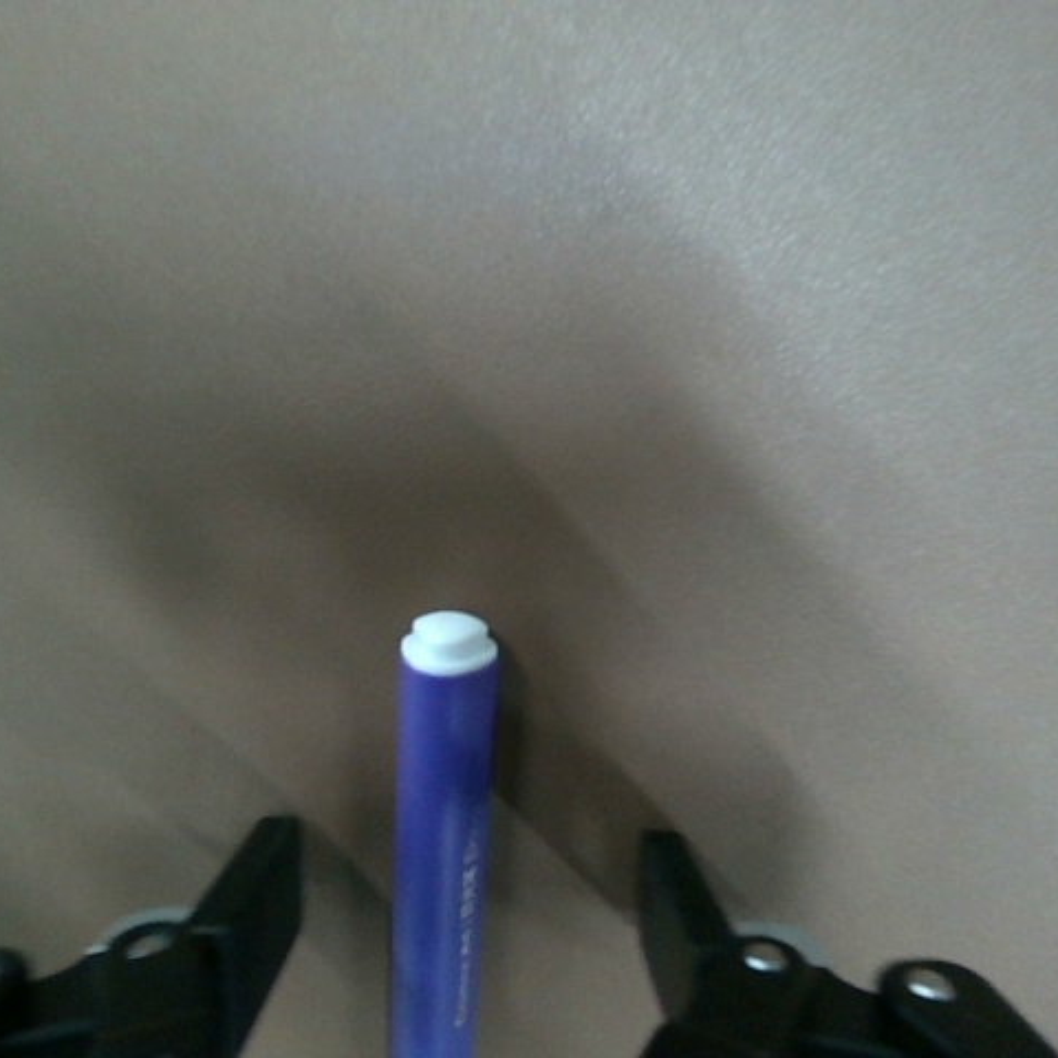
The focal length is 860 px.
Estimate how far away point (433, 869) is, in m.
0.13
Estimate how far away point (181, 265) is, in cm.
12.2
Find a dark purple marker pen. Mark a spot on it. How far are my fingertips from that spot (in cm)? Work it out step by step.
Where the fingertips would meet: pixel (469, 861), depth ≈ 16.4 cm
Dark purple marker pen: pixel (444, 849), depth ≈ 13.0 cm
Ahead = object depth − fingertip depth = 13.0 − 16.4 = -3.4 cm
Right of the fingertips ≈ -0.2 cm
Down from the fingertips ≈ -1.5 cm
Total distance = √(ahead² + right² + down²) = √((-3.4)² + (-0.2)² + (-1.5)²) = 3.7 cm
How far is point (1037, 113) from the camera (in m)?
0.11
